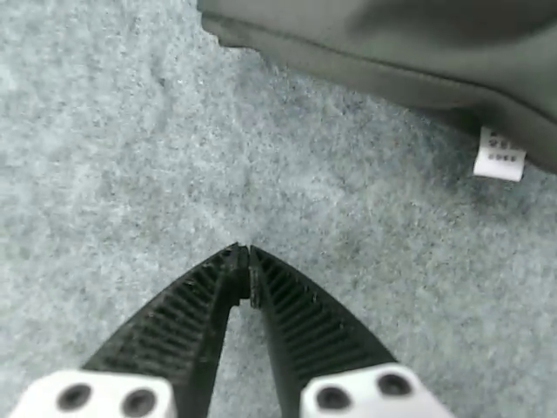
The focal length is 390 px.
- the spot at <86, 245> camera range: 13.2 cm
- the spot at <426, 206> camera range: 14.1 cm
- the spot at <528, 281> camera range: 14.3 cm
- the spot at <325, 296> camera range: 10.5 cm
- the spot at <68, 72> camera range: 13.4 cm
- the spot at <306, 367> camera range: 8.4 cm
